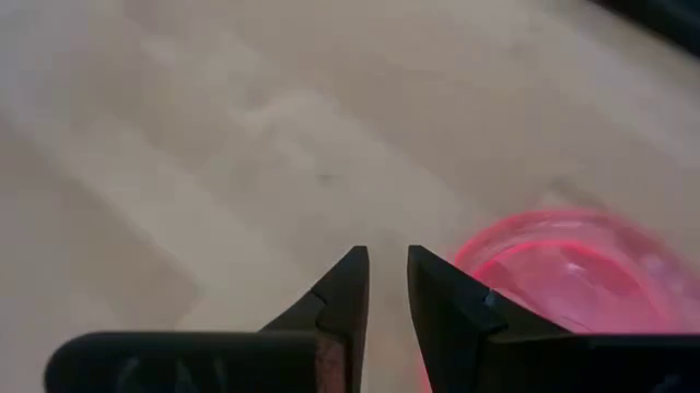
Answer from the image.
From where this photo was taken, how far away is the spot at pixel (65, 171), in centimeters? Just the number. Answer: 23.7
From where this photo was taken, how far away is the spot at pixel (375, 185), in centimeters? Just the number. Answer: 21.9
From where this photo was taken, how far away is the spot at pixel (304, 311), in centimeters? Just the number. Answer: 6.5
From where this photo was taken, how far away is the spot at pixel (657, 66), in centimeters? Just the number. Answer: 21.8
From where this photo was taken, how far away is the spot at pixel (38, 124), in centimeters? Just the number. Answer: 24.5
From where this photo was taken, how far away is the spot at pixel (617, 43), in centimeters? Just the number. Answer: 22.3
